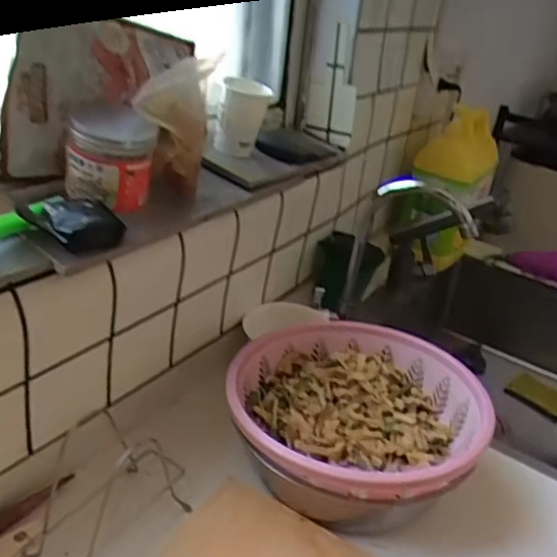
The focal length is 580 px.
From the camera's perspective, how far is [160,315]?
0.677 metres

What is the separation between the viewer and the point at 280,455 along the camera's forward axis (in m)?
0.549

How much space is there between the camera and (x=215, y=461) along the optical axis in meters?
0.800

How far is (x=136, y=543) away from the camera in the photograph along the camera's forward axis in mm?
562

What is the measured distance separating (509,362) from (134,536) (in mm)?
899

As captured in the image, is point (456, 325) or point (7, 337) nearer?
point (7, 337)

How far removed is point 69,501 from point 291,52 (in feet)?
2.213

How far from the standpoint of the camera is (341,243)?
96.0 cm

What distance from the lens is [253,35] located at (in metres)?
0.844

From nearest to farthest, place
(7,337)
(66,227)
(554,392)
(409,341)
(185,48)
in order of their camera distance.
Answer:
(66,227) → (7,337) → (185,48) → (409,341) → (554,392)

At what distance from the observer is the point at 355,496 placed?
538 mm

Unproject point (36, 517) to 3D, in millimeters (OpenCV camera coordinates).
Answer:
(-235, 232, 564)

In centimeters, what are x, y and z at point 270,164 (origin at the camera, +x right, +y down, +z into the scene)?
(-1.0, -15.1, 76.8)

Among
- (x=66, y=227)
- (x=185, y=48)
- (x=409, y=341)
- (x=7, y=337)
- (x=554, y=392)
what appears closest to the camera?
(x=66, y=227)

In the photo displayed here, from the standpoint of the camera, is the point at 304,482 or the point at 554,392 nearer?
the point at 304,482

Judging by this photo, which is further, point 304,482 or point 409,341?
point 409,341

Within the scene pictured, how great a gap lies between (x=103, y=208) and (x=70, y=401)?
0.210 m

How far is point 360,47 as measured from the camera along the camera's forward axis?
0.877m

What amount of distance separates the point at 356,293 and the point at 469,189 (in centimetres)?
29.8

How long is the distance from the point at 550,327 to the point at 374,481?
818mm

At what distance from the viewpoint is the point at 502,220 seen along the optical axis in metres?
0.882

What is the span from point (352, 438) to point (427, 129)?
69.6cm

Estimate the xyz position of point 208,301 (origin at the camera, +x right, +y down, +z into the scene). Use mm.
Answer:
(-88, 29, 731)
